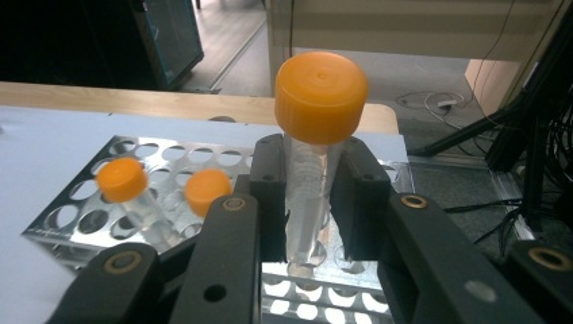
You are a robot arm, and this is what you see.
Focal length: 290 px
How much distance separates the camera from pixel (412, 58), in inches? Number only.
84.3
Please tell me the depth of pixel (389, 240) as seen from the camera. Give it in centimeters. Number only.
7.5
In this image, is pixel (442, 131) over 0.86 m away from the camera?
yes
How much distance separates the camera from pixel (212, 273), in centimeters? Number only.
5.3
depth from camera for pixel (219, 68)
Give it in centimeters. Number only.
209.7
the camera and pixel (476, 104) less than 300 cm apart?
yes
